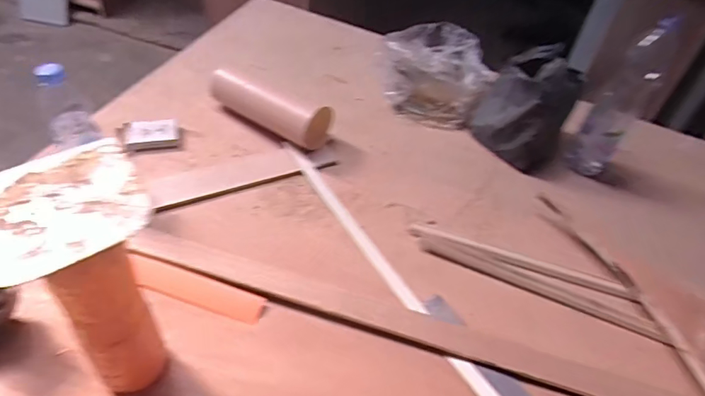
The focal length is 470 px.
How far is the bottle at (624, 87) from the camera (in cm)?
90.7
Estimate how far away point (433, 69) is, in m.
1.018
